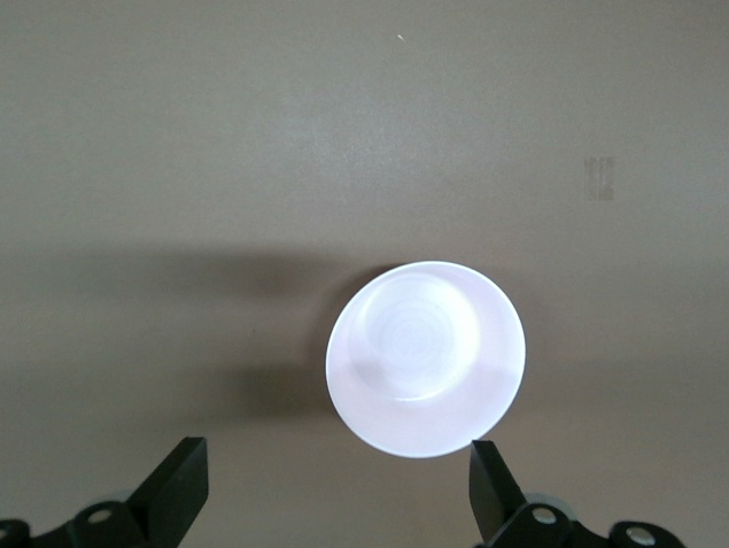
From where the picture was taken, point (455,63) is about 27.6cm away.
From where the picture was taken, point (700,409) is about 33.9cm away.
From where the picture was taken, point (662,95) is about 29.8cm away.
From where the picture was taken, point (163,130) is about 26.0cm away.
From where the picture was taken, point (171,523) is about 12.2cm away.
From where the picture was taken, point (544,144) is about 29.2cm away.
